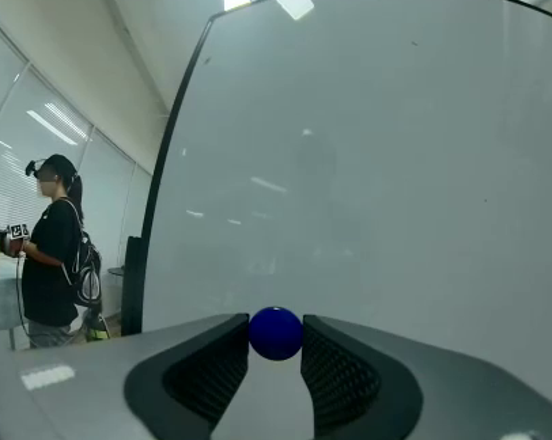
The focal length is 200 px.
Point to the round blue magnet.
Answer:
(275, 333)

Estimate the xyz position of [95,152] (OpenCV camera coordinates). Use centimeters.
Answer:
(-220.8, -81.5, 196.9)

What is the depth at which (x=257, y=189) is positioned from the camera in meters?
0.249

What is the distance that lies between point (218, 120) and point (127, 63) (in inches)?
127.68

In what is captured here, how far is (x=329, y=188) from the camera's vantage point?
221mm

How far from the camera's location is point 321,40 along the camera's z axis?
10.53 inches

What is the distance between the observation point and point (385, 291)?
0.602 feet

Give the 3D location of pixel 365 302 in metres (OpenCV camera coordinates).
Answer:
(0.088, 0.082, 0.188)

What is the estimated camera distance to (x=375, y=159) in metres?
0.210

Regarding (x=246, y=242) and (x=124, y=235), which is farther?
(x=124, y=235)

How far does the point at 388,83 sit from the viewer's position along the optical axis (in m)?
0.220

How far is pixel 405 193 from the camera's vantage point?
0.194m

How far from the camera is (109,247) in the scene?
7.885 feet

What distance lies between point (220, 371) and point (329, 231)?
16.6cm

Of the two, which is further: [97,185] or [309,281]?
[97,185]

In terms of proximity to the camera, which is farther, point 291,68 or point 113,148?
point 113,148

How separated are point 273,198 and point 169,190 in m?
0.176

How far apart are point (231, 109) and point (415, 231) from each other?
29.8cm
